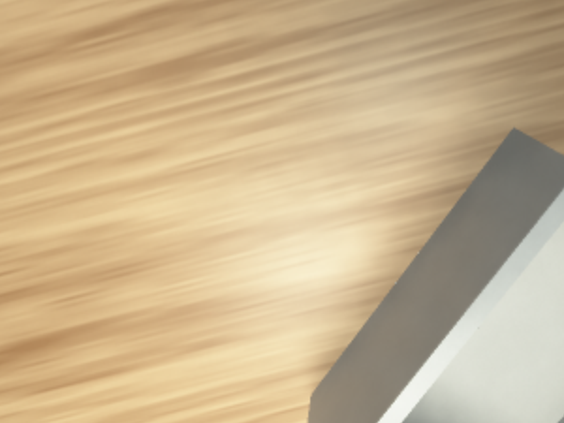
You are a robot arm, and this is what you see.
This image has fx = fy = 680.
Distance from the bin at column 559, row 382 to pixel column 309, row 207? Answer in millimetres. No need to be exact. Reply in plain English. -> The segment joining pixel column 309, row 207 and the bin at column 559, row 382 has a length of 128 mm.
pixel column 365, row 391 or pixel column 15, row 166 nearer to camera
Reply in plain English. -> Of pixel column 15, row 166 and pixel column 365, row 391, the one nearer the lens is pixel column 365, row 391.
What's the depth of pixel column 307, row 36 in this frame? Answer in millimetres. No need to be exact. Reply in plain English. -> The camera is separated from pixel column 307, row 36 by 250 mm.
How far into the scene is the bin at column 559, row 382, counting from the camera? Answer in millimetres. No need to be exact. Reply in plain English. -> The distance from the camera to the bin at column 559, row 382 is 269 mm.
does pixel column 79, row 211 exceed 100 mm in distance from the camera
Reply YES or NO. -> YES
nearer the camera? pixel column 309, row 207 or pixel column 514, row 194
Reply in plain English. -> Comparing pixel column 309, row 207 with pixel column 514, row 194, the nearer to the camera is pixel column 514, row 194.
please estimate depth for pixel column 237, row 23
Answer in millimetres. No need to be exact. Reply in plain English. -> Pixel column 237, row 23 lies at roughly 251 mm from the camera.
